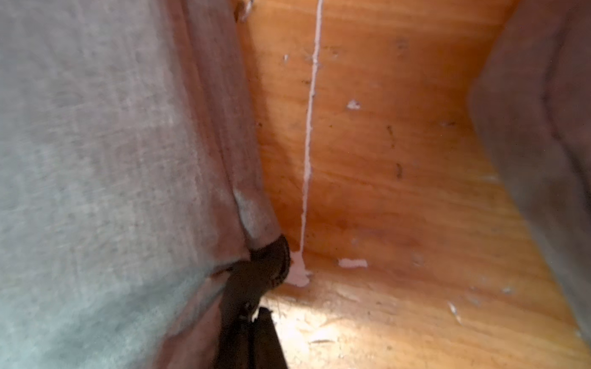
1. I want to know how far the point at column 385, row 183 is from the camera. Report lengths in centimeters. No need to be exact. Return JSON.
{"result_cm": 10}
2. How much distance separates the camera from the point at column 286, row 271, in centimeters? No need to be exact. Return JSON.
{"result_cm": 11}
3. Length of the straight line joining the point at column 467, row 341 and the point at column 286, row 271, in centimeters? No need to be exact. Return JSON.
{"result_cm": 7}
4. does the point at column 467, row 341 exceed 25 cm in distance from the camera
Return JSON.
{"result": false}
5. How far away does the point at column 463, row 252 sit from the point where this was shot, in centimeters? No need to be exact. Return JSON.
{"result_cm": 11}
